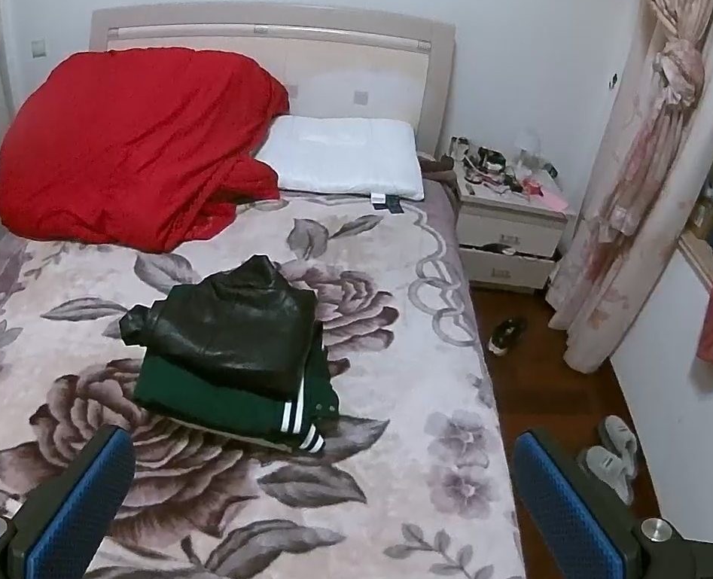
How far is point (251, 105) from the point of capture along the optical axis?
60.97 inches

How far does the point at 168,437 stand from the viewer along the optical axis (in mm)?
869

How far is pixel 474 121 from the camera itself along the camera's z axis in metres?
1.80

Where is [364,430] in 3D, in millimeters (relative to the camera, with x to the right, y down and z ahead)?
(21, 295, 948)

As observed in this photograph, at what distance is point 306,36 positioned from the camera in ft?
5.14

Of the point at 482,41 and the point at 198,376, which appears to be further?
the point at 482,41

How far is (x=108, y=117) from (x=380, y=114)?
3.378 ft

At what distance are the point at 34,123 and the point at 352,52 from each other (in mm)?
1220

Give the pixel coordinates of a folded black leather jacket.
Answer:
(229,332)

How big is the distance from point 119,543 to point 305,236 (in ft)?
3.26

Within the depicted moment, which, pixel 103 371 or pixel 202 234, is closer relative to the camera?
pixel 103 371

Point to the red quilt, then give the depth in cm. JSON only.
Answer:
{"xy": [131, 147], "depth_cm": 131.1}

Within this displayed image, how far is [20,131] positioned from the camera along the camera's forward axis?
1.28m

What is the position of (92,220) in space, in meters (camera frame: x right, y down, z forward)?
(-0.814, -0.216, 1.268)

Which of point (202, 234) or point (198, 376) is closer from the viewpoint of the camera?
point (198, 376)

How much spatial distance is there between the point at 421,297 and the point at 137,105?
44.05 inches

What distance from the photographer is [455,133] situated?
1.84 meters

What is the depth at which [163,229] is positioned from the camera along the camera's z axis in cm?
129.3

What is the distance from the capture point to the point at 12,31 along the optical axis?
151.0 cm
